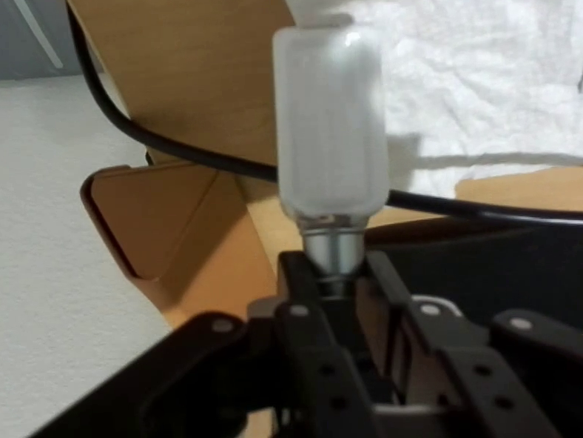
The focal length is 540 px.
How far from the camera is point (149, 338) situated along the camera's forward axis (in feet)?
2.34

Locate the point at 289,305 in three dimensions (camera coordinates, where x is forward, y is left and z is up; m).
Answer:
(0.130, 0.001, -0.021)

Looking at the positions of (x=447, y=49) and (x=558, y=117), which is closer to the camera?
(x=447, y=49)

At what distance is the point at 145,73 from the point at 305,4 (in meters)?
0.07

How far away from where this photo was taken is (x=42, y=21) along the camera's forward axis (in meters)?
0.81

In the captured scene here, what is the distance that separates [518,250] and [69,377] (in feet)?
1.99

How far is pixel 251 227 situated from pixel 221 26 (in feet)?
0.40

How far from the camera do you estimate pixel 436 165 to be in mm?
246

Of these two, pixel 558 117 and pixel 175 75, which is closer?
pixel 175 75

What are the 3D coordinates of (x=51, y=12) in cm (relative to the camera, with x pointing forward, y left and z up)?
(79.5, 36.2, 31.1)

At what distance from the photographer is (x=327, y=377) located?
9.6 cm

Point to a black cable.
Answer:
(500, 210)

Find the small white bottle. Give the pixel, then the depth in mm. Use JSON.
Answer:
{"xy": [331, 123], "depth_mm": 154}

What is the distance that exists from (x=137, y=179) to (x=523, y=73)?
0.16 metres

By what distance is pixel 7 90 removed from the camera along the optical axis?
39.32 inches

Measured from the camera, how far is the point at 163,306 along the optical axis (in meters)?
0.23

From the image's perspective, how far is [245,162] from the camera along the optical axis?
208 mm

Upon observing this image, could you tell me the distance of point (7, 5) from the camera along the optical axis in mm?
785

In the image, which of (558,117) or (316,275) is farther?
(558,117)
